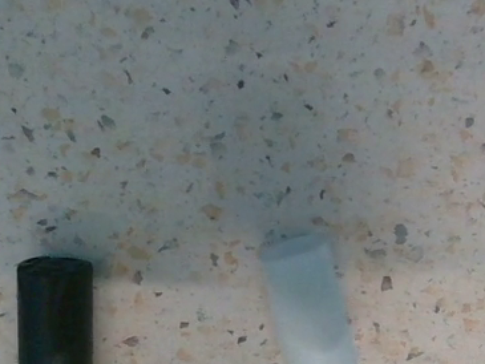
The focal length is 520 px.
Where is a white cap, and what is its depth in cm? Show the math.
Position in the image: (310, 311)
Opposite edges: (274, 322), (344, 306)
Span in pixels = sqrt((344 - 274)**2 + (322 - 306)**2) = 72 px
True span ~ 1.6 cm
Distance = focal length * true span / span in pixels = 520 * 1.6 / 72 = 11.6 cm
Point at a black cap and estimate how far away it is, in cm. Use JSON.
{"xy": [55, 344], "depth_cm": 10.7}
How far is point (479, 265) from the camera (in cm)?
11.8
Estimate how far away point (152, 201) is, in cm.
11.3
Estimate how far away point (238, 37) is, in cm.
10.7
